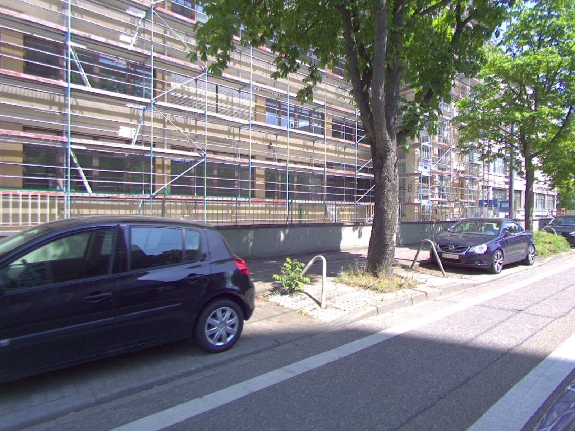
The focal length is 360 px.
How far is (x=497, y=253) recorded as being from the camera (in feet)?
30.1

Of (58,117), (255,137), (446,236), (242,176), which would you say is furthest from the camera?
(242,176)

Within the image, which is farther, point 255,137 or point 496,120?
point 255,137

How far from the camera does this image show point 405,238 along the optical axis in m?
15.0

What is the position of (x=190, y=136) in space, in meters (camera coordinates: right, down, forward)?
(-4.97, -3.89, 18.32)

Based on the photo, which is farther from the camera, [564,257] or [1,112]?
[1,112]

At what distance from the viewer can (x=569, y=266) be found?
1011 centimetres

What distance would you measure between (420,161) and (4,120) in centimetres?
2392

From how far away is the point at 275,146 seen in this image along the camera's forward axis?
21.7m

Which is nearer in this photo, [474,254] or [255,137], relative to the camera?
[474,254]

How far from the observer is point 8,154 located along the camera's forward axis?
13.7 metres

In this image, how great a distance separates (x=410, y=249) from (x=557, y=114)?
7831 millimetres

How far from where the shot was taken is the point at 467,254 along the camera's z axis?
9.13m

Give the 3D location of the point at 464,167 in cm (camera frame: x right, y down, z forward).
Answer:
(1557, -403, 3119)

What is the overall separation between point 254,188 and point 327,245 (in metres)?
10.1

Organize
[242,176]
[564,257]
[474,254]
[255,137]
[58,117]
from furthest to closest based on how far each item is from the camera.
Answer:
1. [242,176]
2. [255,137]
3. [58,117]
4. [564,257]
5. [474,254]

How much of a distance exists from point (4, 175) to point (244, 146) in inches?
430

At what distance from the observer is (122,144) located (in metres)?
14.9

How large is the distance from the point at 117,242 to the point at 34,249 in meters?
0.66

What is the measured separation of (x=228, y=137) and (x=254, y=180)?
9.53 ft

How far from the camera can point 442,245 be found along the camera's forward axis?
9.69 meters

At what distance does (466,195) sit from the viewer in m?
31.5

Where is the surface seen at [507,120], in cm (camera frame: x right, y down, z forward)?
(794, -330, 1269)
